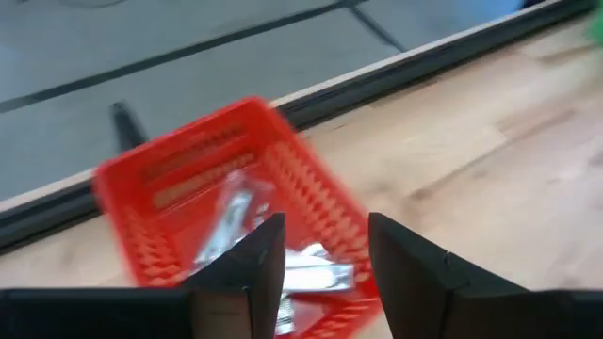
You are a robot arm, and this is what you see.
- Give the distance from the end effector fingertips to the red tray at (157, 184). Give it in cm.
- The Euclidean distance from the gripper fingertips to the red tray at (157, 184) is 14 cm.
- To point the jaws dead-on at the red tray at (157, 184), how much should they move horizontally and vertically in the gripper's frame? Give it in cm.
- In the tool frame, pointing the fingers straight at the red tray at (157, 184) calls for a shift of 11 cm left and 2 cm down.
